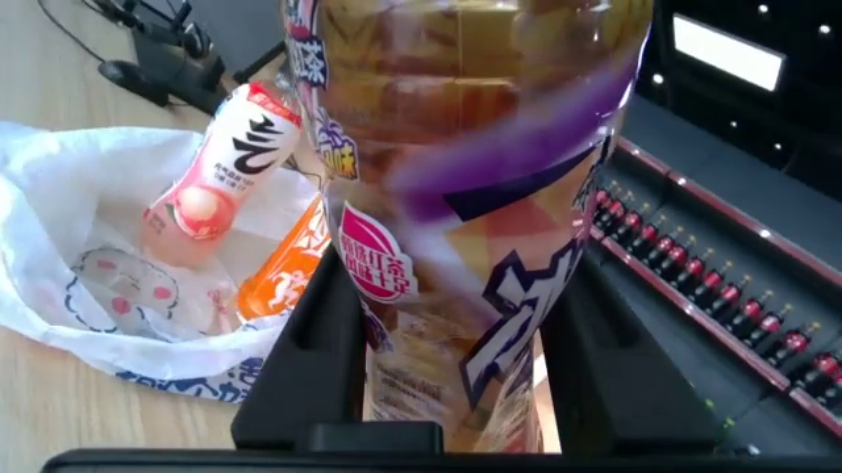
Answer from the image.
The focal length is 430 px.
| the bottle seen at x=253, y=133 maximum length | 19 cm |
